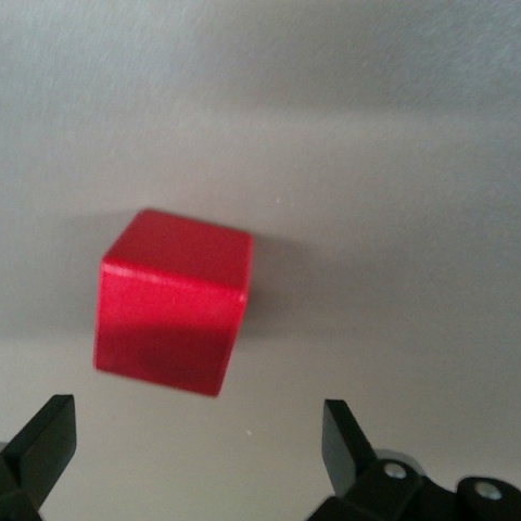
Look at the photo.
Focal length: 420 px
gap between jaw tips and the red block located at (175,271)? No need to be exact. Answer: 0.06 m away.
